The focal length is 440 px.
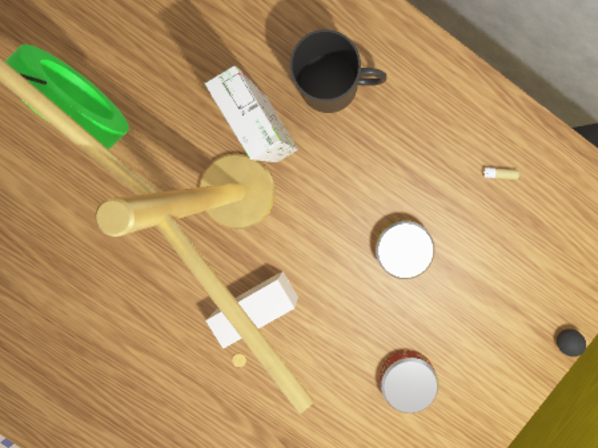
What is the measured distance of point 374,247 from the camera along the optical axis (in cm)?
64.4

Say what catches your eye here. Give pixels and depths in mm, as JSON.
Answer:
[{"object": "ball", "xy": [572, 342], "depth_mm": 610}, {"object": "box", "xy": [251, 116], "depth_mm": 462}, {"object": "can", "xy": [404, 249], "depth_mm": 619}]

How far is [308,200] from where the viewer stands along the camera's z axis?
659 mm

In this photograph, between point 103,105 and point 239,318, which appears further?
point 103,105

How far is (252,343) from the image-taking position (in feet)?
1.10

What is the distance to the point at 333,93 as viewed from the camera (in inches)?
24.89

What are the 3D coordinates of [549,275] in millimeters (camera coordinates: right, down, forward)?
(379, 79, 637)

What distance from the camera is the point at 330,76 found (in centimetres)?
63.0

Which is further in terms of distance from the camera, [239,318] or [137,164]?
[137,164]

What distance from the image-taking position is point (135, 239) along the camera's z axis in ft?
2.27

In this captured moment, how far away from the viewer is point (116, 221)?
312 millimetres

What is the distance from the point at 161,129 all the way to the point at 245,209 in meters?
0.17

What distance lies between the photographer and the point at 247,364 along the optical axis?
2.294 feet

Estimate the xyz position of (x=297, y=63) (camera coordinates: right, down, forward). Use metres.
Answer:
(-0.001, -0.211, 0.572)

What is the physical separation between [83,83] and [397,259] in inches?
17.23

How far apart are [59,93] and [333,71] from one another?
359 mm

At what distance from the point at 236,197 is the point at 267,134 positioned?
0.16 meters

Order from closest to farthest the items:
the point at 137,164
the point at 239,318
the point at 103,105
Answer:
the point at 239,318, the point at 103,105, the point at 137,164
